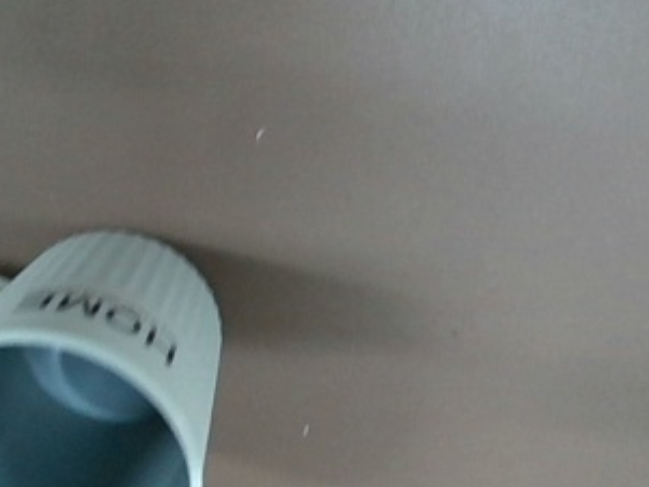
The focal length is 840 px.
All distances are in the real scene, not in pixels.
The spot at (557, 406) and the spot at (641, 416) sit about 31 millimetres from each other.
Ranking the spot at (85, 11) and the spot at (294, 440) by depth, the farther comes out as the spot at (294, 440).
Along the camera's viewing axis, the spot at (641, 416) is 308 millimetres out.
The z-distance from the camera to the spot at (253, 203) is 282 millimetres.
Taking depth into account, the spot at (253, 203) and the spot at (294, 440) are 93 millimetres apart.
The segment joining the spot at (89, 414) and the spot at (85, 11) has a length of 143 millimetres.
By my estimate, the spot at (557, 406) is 306 millimetres from the camera.
